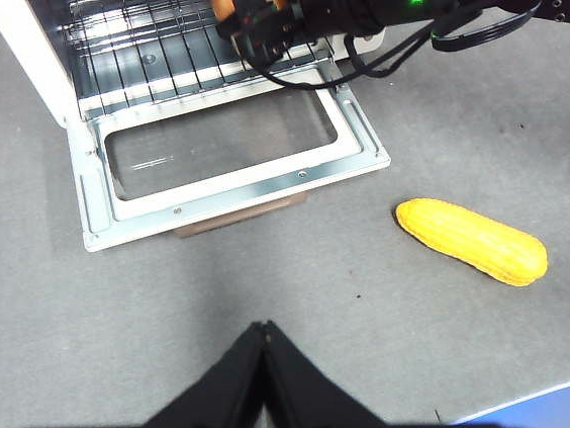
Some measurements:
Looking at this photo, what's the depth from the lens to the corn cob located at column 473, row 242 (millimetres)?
Around 408 mm.

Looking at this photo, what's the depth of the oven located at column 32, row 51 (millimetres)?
Around 402 mm.

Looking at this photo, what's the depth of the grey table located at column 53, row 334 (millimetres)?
Around 423 mm.

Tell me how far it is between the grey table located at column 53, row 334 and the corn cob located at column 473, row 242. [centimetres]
Around 38.8 cm.

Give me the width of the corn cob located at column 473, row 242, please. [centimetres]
Around 4.5 cm.

